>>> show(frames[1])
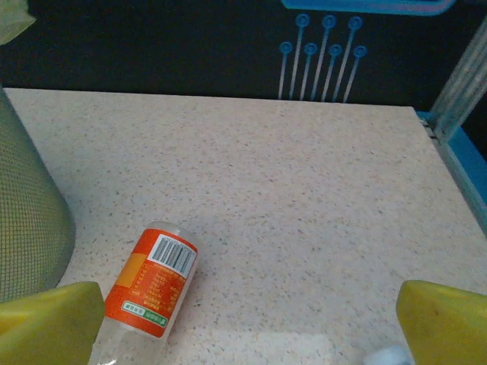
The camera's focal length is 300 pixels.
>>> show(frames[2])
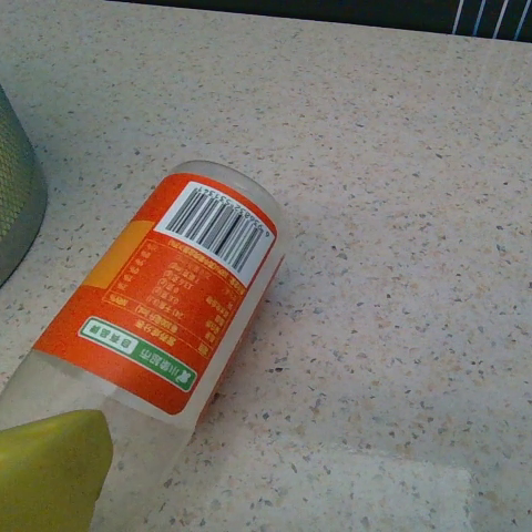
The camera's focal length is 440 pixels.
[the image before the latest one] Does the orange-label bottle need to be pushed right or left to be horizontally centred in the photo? Right
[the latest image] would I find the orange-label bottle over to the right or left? Left
